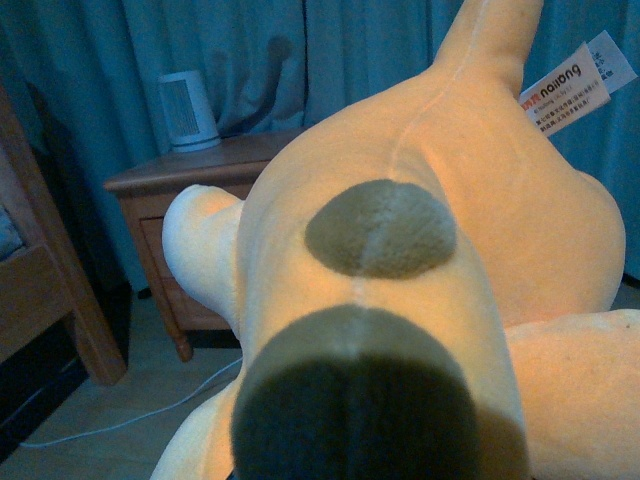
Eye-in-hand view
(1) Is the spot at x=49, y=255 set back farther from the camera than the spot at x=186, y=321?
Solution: No.
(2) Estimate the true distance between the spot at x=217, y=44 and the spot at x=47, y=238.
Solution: Approximately 23.4 inches.
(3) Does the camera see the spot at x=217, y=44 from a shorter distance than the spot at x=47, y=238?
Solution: No.
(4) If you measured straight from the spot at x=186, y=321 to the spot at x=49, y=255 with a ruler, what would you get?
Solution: Approximately 12.1 inches.
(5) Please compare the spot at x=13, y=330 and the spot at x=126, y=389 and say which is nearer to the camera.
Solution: The spot at x=13, y=330.
